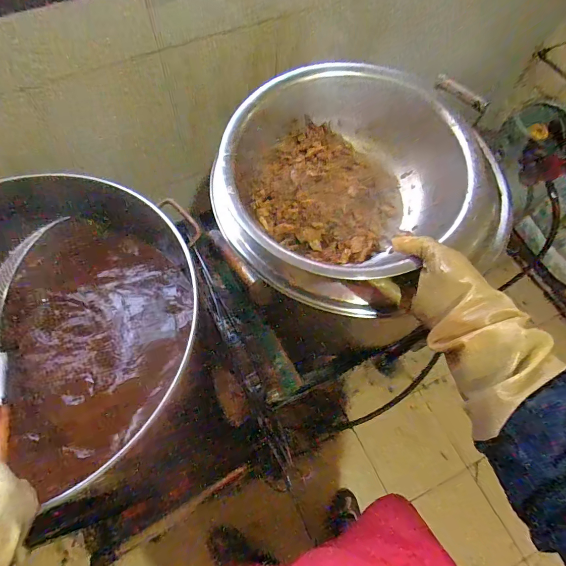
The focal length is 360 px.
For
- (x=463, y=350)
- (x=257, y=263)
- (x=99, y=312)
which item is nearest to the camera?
(x=463, y=350)

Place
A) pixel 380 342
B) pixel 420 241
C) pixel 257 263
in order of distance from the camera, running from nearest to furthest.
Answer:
pixel 420 241, pixel 257 263, pixel 380 342

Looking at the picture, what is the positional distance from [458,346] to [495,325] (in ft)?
0.126

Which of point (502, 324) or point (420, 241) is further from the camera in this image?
point (420, 241)

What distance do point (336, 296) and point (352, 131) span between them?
0.277m

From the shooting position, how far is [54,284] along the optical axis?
662 mm

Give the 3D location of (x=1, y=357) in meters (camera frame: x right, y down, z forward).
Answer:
(-0.400, 0.107, 0.502)

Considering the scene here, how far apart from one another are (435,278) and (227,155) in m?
0.308

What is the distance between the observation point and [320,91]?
0.605m

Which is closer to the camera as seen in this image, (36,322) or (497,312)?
(497,312)

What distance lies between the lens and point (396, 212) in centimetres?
58.6

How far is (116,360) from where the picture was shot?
2.031 ft

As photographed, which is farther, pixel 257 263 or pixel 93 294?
pixel 93 294

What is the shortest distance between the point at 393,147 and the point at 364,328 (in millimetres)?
340

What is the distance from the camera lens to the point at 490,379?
0.348 meters

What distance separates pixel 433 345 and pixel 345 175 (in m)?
0.297

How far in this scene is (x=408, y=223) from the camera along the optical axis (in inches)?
22.20

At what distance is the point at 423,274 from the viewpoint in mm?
416

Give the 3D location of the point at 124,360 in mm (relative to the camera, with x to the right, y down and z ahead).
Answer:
(-276, 136, 621)

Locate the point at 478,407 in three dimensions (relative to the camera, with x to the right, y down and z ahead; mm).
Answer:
(188, 120, 350)

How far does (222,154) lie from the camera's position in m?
0.497

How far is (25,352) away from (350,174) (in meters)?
0.603

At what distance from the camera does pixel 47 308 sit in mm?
640
